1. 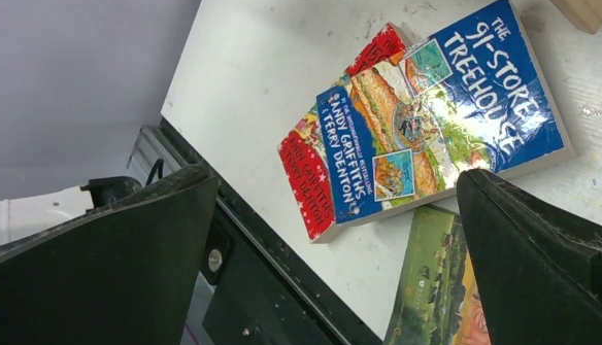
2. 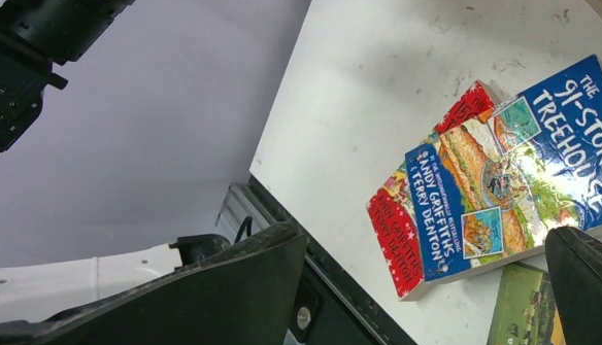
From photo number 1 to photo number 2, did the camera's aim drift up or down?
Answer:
up
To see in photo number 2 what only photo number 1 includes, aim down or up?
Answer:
down
